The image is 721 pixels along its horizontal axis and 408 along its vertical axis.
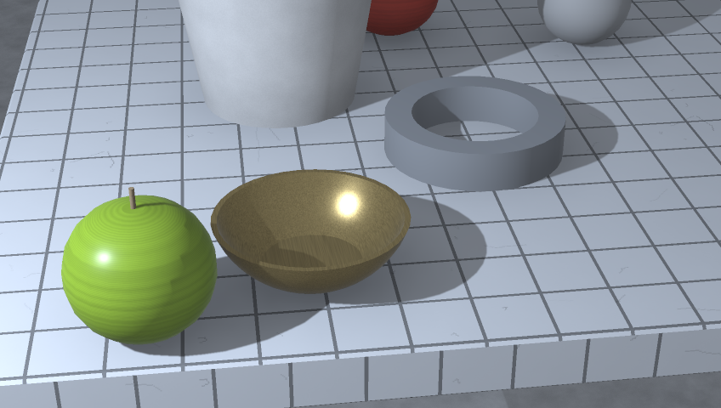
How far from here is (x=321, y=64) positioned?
74.4cm

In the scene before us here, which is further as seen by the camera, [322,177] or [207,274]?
[322,177]

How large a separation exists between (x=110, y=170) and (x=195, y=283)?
0.196 meters

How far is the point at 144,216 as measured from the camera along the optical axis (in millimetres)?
541

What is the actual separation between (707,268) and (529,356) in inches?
4.59

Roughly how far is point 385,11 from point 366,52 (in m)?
0.033

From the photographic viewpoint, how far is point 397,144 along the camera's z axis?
70.9 centimetres

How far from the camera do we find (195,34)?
74.8 cm

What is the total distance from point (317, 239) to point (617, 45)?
345 millimetres

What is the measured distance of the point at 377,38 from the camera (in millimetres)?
892

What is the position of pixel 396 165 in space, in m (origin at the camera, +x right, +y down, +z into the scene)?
(0.021, -0.023, 0.716)

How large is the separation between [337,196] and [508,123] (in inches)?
6.42

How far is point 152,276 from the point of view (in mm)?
529

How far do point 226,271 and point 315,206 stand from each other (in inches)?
2.46

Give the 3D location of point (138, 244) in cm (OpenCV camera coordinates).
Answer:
(-9.7, 1.8, 53.1)

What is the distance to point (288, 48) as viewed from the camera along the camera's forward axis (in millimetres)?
728

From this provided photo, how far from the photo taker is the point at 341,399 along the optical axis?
0.572 m

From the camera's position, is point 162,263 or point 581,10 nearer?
point 162,263

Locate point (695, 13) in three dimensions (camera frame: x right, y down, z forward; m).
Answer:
(0.259, -0.147, 0.936)

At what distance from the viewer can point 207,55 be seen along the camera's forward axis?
750 millimetres

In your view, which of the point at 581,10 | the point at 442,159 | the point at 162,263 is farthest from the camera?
the point at 581,10

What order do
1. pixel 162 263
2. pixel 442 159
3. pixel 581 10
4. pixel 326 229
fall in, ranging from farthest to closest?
pixel 581 10 → pixel 442 159 → pixel 326 229 → pixel 162 263
